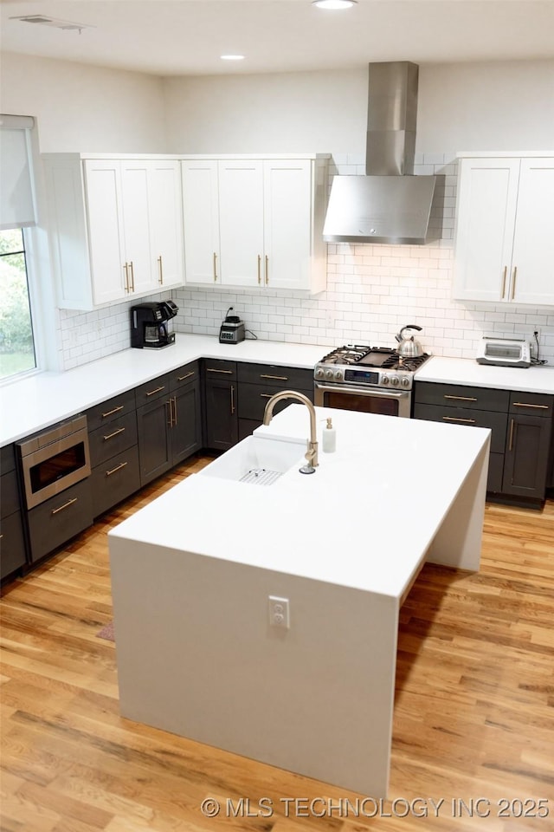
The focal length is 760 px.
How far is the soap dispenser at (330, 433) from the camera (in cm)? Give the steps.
Edge pixels: (329, 417), (329, 453)
True size ≈ 18.6 cm
Apparent size = 453 - 417 = 36 px
Distance = focal length · true size / apparent size = 760 · 18.6 / 36 = 392.7 cm
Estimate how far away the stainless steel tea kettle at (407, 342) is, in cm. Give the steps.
Edge pixels: (409, 324), (409, 359)
True size ≈ 26.7 cm
Apparent size = 359 - 324 = 35 px
Distance = focal length · true size / apparent size = 760 · 26.7 / 35 = 579.8 cm
